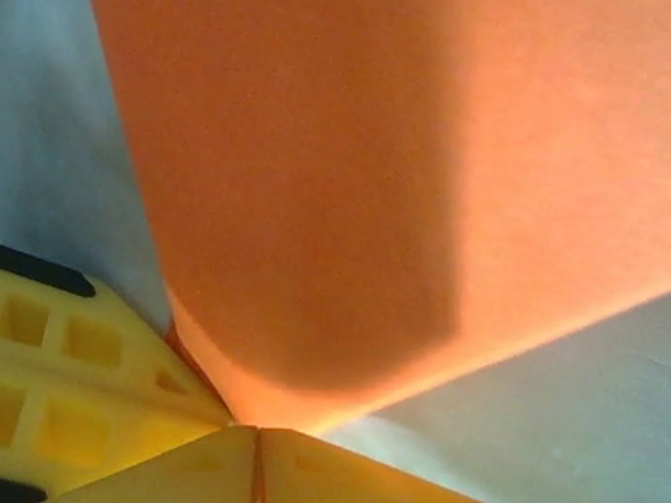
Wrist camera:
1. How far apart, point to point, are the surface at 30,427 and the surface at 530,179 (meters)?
About 0.075 m
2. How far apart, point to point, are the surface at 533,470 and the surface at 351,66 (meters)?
About 0.056 m
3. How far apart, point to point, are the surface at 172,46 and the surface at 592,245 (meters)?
About 0.064 m
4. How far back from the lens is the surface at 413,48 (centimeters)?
About 8.1 cm
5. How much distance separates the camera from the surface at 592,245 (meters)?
About 0.079 m
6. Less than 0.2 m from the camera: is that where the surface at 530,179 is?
Yep
